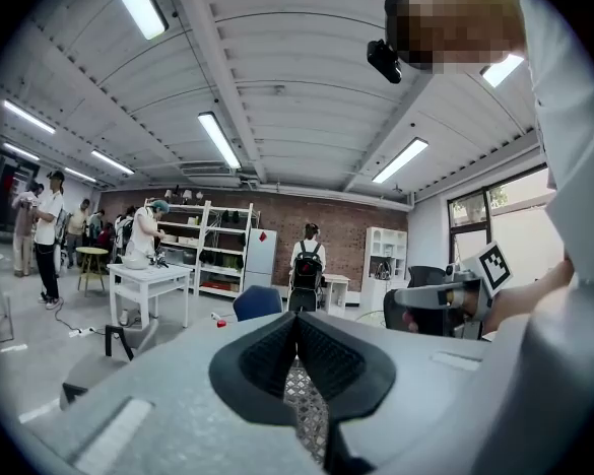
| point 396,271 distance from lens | 3.21 m. |
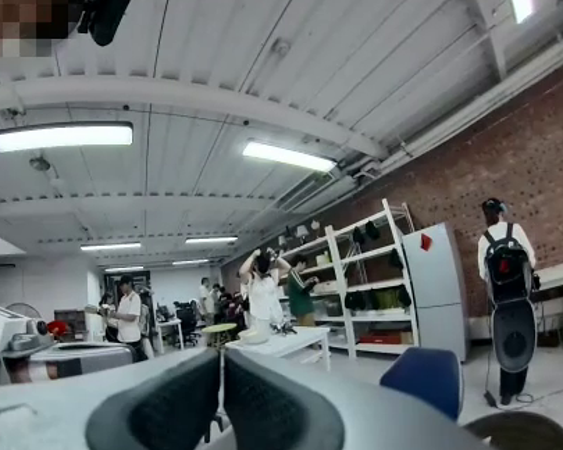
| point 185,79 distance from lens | 1.34 m. |
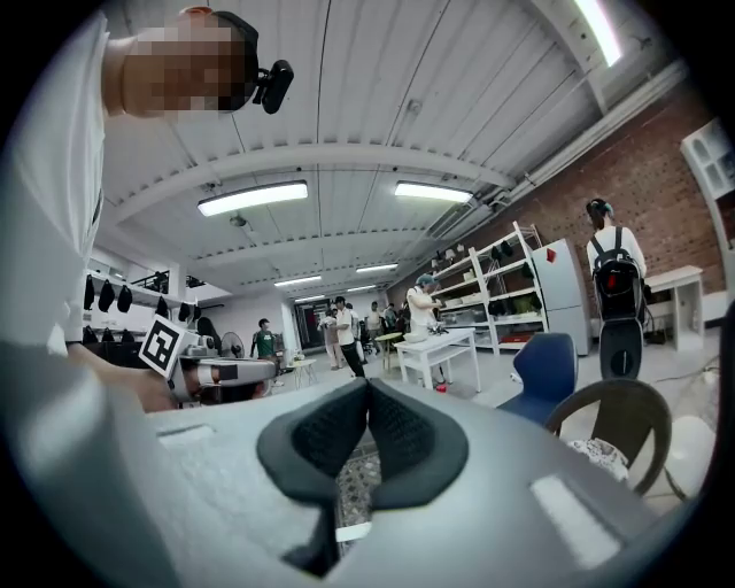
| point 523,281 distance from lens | 2.41 m. |
